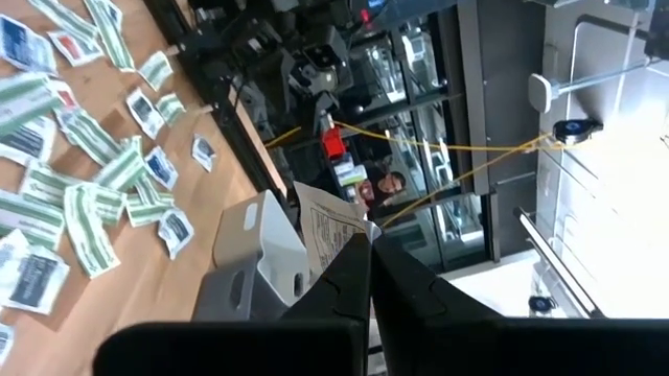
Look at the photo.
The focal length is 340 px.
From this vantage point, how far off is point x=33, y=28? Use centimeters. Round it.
31 centimeters
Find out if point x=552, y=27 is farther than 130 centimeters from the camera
yes
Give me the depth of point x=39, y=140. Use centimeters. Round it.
28 centimeters
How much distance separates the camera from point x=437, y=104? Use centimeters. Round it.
344 centimeters
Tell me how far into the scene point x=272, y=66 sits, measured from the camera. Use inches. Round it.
17 inches
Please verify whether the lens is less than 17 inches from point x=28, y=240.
yes
